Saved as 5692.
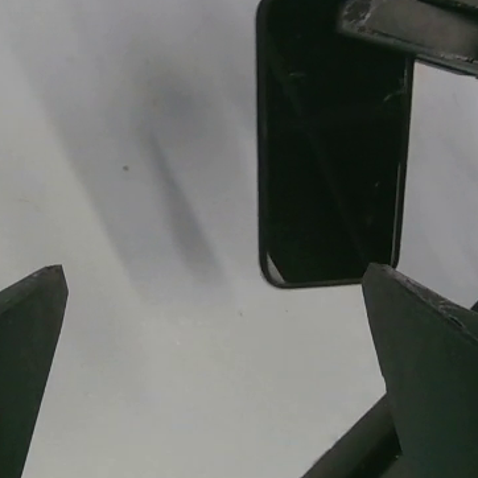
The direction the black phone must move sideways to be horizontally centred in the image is left.
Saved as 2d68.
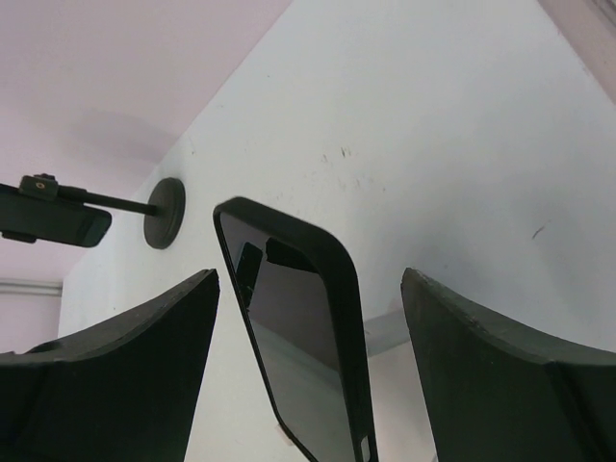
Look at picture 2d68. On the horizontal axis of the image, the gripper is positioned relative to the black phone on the right.
